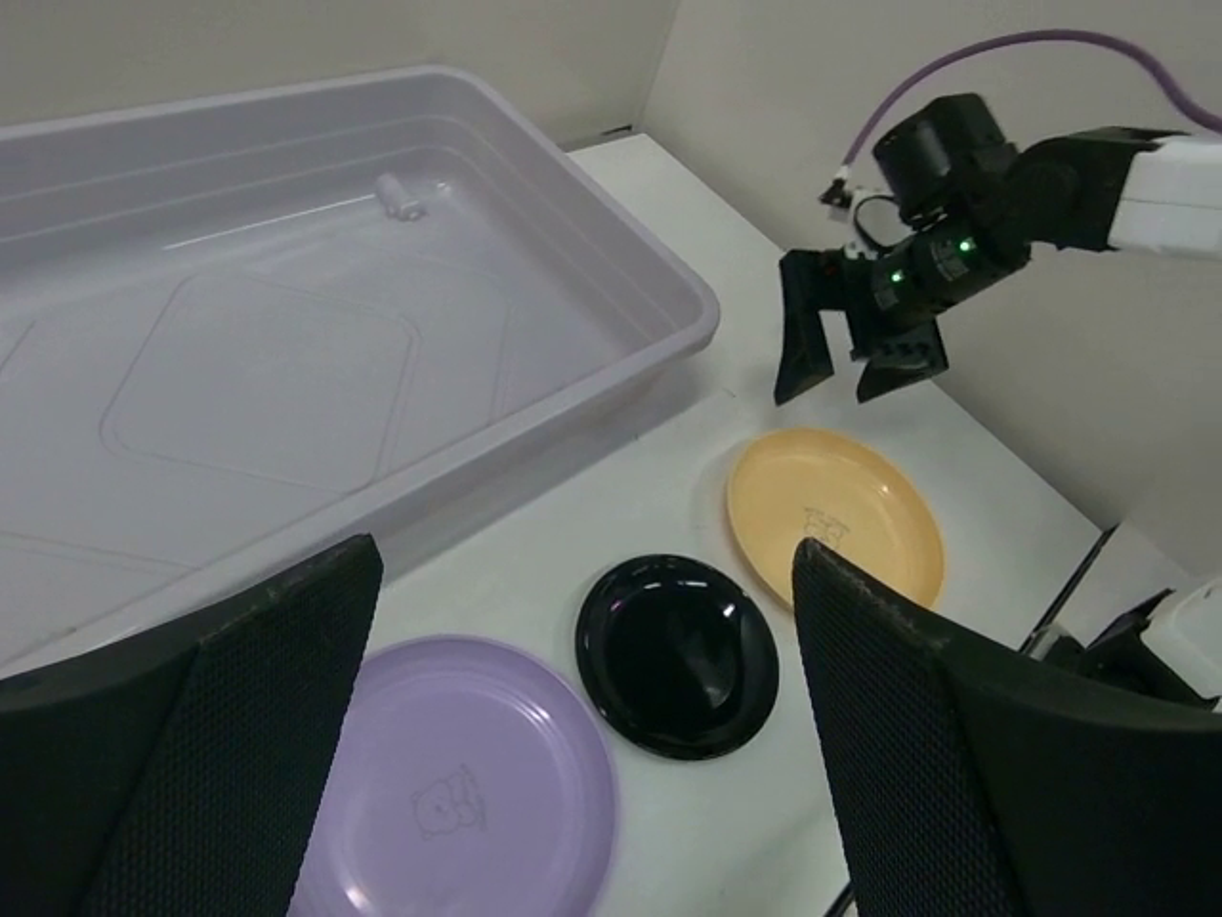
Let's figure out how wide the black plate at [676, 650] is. 14.6 cm.
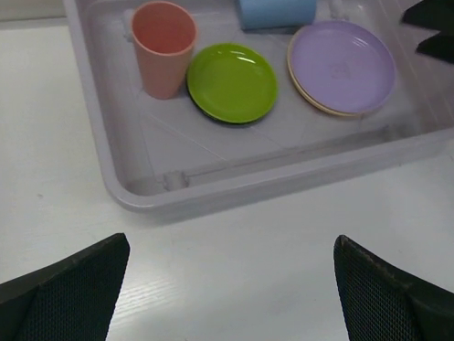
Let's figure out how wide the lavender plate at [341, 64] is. 20.5 cm.
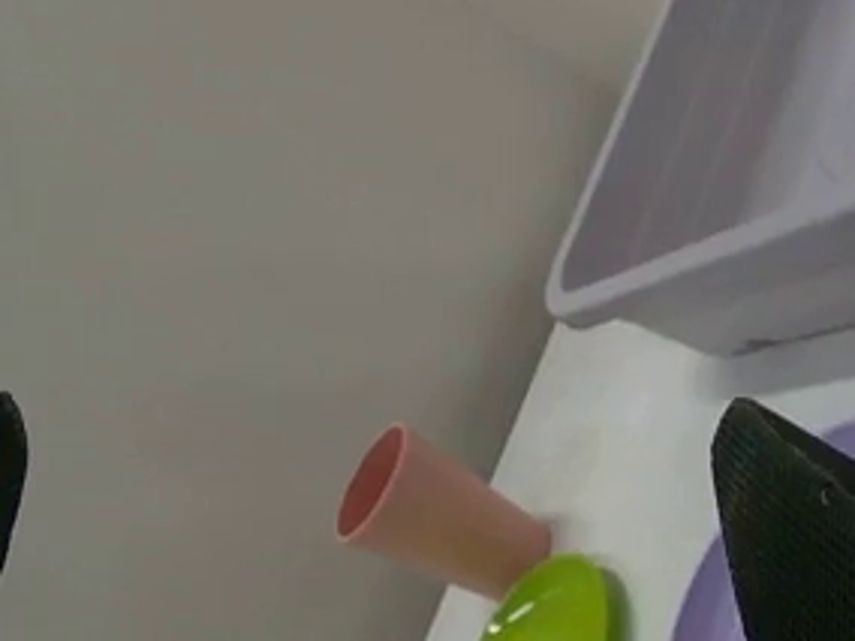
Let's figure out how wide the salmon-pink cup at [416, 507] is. 7.0 cm.
